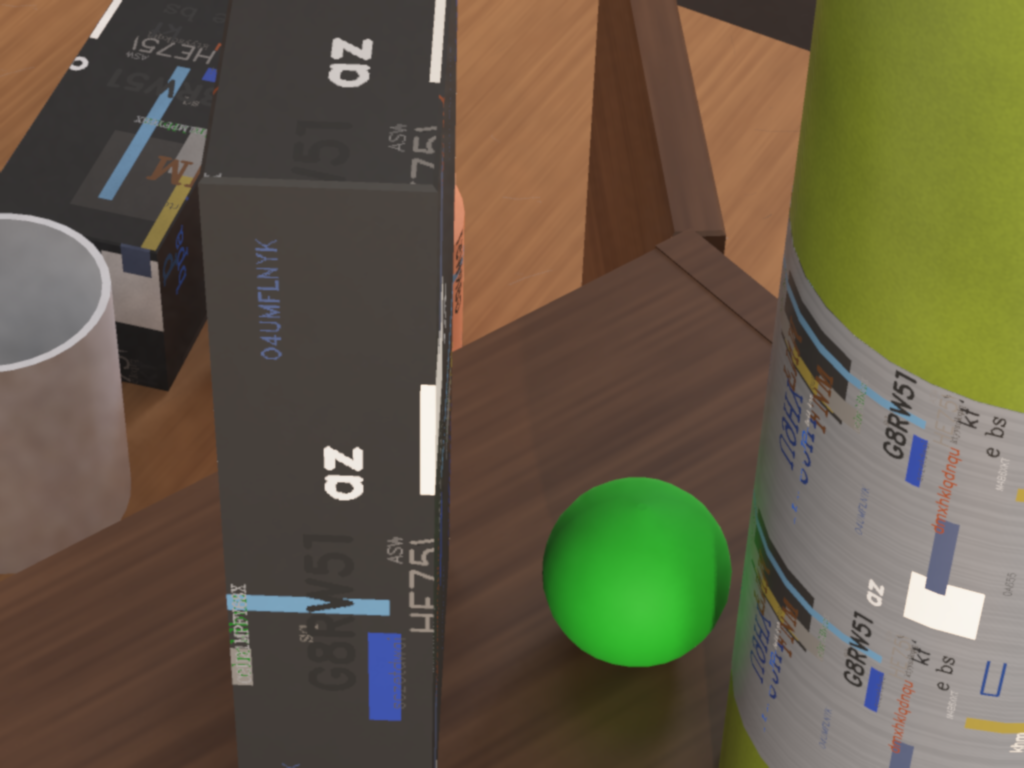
In terms of distance from the camera, does the spot at pixel x=48, y=427 exceed the ball @ x=636, y=572?
Answer: Yep.
Find out if the spot at pixel x=161, y=218 is farther than 500 mm from the camera
Answer: Yep.
Between the ball @ x=636, y=572 and the spot at pixel x=7, y=751, what's the distance? Reply in plain English.
Answer: Best guess: 134 mm.
What's the camera's distance to the spot at pixel x=43, y=189? Reply in plain English.
Answer: It's 1033 mm away.
Can you tell how far the spot at pixel x=694, y=50 is from the camera? Reply in plain English.
Answer: 1226 mm, roughly.
How far into the scene is the spot at pixel x=7, y=751, counting from the camera? Reply in plain English.
Answer: The camera is 561 mm from the spot at pixel x=7, y=751.
depth from camera for the spot at pixel x=167, y=245
Reply in plain English.
Answer: It's roughly 1020 mm from the lens.
